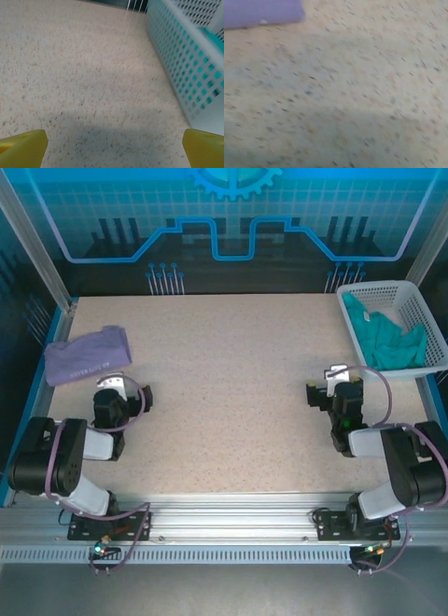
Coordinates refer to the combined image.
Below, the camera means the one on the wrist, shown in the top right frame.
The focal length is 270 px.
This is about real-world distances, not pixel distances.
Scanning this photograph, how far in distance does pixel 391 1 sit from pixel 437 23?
0.138ft

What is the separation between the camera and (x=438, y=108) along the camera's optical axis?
0.571ft

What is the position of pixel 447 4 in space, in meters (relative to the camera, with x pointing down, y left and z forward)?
(-0.071, -0.099, 0.239)

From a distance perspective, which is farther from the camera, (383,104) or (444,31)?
(444,31)

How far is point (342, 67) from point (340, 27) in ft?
0.124

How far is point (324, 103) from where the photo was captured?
161 mm

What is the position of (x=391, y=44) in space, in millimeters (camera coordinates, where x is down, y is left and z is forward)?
(-29, -40, 199)

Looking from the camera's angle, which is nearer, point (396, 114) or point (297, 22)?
point (396, 114)

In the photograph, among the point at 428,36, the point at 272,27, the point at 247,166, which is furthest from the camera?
the point at 428,36

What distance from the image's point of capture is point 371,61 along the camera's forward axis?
18.7cm

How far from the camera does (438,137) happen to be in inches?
6.38

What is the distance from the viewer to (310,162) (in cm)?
14.0

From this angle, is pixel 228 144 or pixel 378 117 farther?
pixel 378 117

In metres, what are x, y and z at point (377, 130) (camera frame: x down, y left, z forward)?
(0.026, -0.024, 0.158)

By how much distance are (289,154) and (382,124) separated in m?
0.056

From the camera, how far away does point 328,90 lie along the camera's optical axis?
0.167 metres

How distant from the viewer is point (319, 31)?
19.5cm

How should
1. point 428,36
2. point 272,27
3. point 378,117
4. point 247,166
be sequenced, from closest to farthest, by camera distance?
point 247,166 → point 378,117 → point 272,27 → point 428,36

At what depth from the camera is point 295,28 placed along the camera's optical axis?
19.3 cm

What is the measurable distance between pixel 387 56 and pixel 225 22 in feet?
0.375

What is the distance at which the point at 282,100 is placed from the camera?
157mm

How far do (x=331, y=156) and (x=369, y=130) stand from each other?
2.8 centimetres
